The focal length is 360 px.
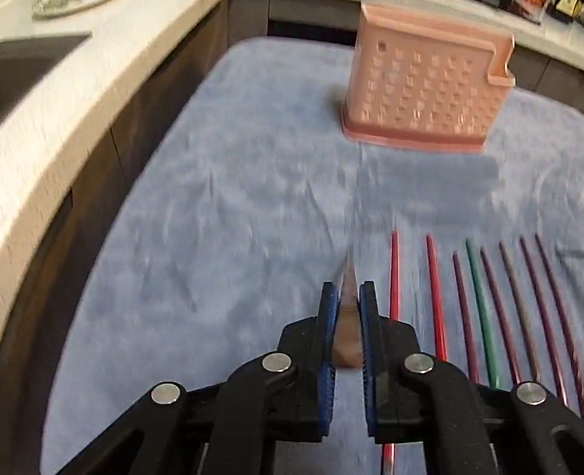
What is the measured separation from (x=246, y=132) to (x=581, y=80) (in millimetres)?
915

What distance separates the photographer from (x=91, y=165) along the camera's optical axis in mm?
349

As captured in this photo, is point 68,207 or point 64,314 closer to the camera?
point 68,207

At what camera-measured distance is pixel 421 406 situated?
0.07m

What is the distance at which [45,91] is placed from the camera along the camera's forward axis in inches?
12.26

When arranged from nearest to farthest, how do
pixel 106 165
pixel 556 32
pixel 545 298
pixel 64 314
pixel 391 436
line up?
1. pixel 391 436
2. pixel 545 298
3. pixel 64 314
4. pixel 106 165
5. pixel 556 32

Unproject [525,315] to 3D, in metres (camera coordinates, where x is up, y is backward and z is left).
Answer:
(-0.076, -0.271, -0.204)

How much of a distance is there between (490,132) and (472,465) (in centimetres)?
49.0

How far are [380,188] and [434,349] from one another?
17.0cm

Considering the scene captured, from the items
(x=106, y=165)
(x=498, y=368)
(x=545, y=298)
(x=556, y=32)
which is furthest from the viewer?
(x=556, y=32)

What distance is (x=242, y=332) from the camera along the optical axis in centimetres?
26.5

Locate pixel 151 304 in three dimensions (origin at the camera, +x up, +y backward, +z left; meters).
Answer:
(-0.055, -0.272, 0.113)

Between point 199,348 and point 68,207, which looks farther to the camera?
point 68,207

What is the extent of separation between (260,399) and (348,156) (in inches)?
13.47

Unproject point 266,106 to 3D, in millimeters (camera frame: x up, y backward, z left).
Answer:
(159, -425, 34)

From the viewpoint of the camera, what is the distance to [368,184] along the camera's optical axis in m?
0.36

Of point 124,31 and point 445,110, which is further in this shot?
point 124,31

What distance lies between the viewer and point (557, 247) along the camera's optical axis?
0.32 meters

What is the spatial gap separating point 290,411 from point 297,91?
442 mm

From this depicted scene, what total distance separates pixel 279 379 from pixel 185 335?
206 mm

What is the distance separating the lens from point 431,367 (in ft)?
0.23

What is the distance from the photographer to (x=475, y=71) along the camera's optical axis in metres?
0.31

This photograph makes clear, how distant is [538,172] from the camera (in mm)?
388
